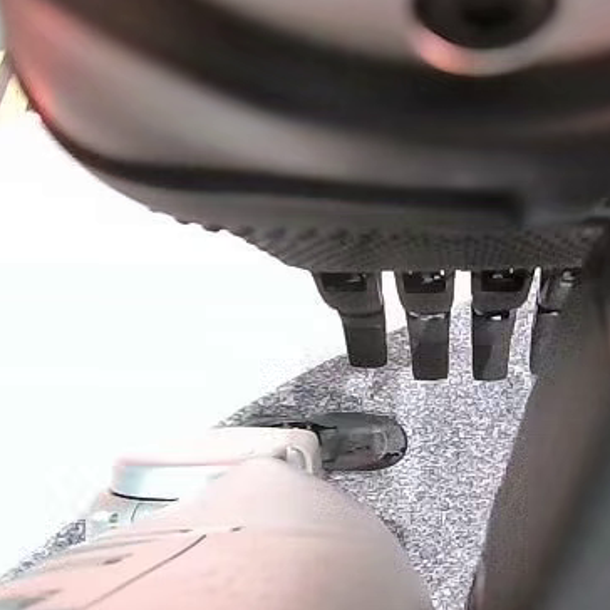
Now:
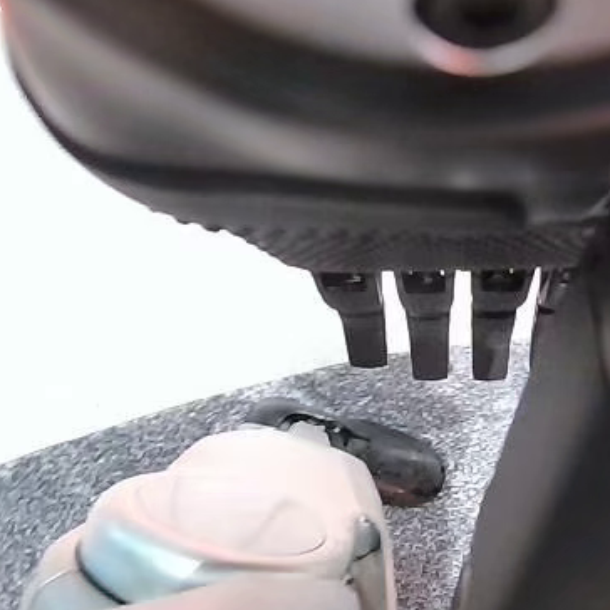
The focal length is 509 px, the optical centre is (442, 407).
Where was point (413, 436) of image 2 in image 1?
[370, 417]
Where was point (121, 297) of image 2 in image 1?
[103, 376]
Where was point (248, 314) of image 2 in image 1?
[208, 359]
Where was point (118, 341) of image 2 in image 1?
[113, 412]
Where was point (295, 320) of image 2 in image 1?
[248, 353]
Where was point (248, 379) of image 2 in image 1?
[225, 411]
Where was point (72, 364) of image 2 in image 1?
[84, 440]
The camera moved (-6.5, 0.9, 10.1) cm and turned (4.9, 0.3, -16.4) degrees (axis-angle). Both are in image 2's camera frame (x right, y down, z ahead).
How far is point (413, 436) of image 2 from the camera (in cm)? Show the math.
Same point in image 1: (370, 417)
Lens distortion: small
With the camera's turn undone = (370, 417) rotated by (-4.9, -0.3, 16.4) degrees = (361, 439)
Parallax in x = 361 - 413 = -52 px
Pixels from centre = 361 - 442 = -81 px
Depth = (focal length * move right - pixels from centre * move ahead) / parallax = (509 * (-6.5) - (-81) * 10.1) / (-52) = (-3308.5 - (-818.1)) / (-52) = -2490.4 / (-52) = 47.9 cm
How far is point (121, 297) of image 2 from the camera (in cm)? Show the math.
Same point in image 1: (103, 376)
Lens distortion: small
With the camera's turn undone = (103, 376) rotated by (-4.9, -0.3, 16.4) degrees = (119, 325)
Parallax in y = 325 - 297 = 28 px
Pixels from centre = 325 - 407 = -82 px
Depth = (focal length * move down - pixels from centre * move ahead) / parallax = (509 * 0.9 - (-82) * 10.1) / 28 = (458.1 - (-828.2)) / 28 = 1286.3 / 28 = 45.9 cm
